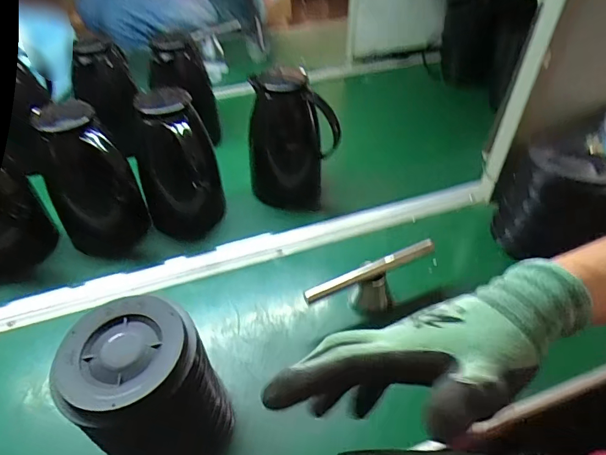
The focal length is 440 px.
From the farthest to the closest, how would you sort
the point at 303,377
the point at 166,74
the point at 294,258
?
the point at 166,74, the point at 294,258, the point at 303,377

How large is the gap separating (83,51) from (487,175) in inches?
29.04

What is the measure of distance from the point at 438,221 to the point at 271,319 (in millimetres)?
352

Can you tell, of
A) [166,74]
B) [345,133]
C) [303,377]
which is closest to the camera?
[303,377]

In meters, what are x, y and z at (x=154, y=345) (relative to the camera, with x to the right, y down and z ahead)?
(-0.130, 0.103, 0.386)

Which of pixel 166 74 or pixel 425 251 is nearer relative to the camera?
pixel 425 251

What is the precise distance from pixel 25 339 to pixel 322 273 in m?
0.432

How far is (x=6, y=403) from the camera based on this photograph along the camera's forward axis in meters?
0.546

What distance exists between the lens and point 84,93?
79.9 cm

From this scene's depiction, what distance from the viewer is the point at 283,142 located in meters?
0.777

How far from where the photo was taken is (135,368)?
1.224ft

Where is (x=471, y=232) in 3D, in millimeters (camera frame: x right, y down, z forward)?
(300, 8, 784)

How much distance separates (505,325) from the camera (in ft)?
0.845

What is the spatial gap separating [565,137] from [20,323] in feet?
3.169

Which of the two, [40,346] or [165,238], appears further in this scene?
[165,238]

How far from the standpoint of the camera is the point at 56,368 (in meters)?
0.367

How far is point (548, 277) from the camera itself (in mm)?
275

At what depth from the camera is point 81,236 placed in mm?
701

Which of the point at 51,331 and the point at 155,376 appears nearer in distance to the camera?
the point at 155,376

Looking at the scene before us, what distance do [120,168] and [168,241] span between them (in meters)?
0.148

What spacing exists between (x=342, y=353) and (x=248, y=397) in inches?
12.58

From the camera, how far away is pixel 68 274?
0.693m

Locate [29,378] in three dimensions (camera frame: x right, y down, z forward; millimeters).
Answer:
(-351, 193, 564)
